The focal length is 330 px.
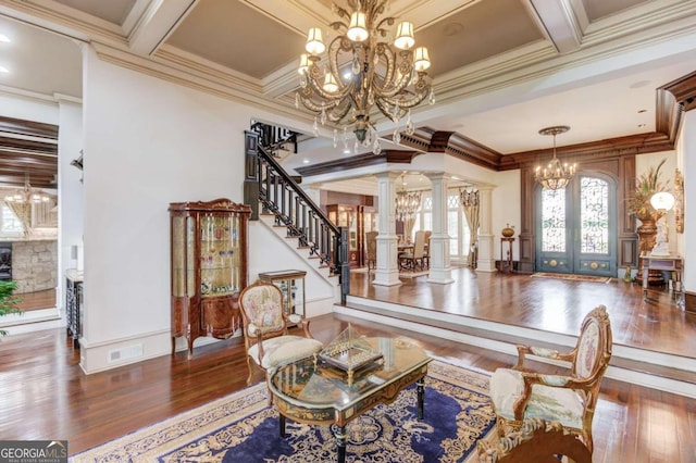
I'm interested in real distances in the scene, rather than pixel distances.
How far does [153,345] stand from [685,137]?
295 inches

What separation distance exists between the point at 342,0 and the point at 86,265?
3.64 m

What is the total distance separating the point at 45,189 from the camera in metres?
8.08

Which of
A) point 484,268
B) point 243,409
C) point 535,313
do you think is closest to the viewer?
point 243,409

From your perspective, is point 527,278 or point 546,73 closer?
point 546,73

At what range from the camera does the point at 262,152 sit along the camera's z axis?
5047mm

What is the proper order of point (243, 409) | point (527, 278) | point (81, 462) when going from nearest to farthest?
point (81, 462)
point (243, 409)
point (527, 278)

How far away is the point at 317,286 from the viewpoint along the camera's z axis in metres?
5.75

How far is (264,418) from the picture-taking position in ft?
8.42

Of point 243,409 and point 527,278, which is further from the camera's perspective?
point 527,278

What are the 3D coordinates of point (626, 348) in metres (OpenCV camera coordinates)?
(2.94, 1.23, 3.43)

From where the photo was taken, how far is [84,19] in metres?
3.19

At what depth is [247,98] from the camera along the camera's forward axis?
4594 millimetres

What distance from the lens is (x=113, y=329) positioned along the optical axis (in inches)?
138

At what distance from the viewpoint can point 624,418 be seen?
2.57 meters

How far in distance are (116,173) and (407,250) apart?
26.2 feet

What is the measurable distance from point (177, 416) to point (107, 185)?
2493 millimetres

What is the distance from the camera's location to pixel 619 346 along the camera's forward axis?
11.4 feet

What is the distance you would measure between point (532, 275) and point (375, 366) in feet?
25.7

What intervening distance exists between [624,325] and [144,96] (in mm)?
6459

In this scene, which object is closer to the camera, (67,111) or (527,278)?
(67,111)

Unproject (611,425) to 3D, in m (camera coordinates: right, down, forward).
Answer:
(2.01, 1.48, 2.49)

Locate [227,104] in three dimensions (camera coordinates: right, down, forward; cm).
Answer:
(-163, -172, 443)
